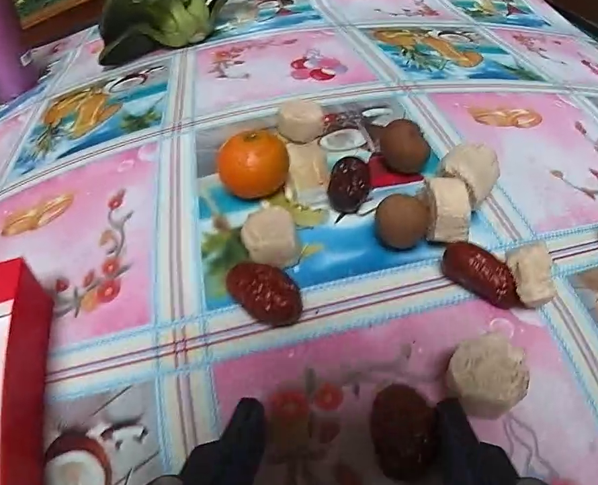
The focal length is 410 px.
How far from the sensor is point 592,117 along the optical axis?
0.238 meters

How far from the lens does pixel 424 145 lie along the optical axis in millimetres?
182

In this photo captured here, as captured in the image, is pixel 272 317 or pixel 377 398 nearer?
pixel 377 398

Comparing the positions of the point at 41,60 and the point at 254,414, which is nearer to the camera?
the point at 254,414

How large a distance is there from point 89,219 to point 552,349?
8.59 inches

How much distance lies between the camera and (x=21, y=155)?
0.259 metres

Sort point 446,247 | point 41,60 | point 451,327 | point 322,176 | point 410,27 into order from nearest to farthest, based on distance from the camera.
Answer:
1. point 451,327
2. point 446,247
3. point 322,176
4. point 410,27
5. point 41,60

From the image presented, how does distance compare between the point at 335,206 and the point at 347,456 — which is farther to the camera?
the point at 335,206

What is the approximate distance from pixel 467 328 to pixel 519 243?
5.4cm

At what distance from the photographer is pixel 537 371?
12.1cm

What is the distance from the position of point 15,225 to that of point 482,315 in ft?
0.809

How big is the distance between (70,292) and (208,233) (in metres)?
0.069

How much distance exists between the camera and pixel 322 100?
245 mm

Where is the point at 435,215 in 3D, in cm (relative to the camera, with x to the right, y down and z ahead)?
(5.0, -1.1, 14.7)

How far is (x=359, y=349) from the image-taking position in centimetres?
13.4

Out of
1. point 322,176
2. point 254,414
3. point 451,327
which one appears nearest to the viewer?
point 254,414

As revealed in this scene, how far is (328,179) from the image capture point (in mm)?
195

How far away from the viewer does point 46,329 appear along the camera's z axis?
0.484 feet

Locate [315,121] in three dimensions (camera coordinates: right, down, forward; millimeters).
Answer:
(7, -63, 209)

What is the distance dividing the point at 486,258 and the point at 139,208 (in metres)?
0.158

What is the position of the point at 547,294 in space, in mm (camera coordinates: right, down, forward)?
(87, 16, 126)

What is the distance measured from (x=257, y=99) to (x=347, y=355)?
184mm

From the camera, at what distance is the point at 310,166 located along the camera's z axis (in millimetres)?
203
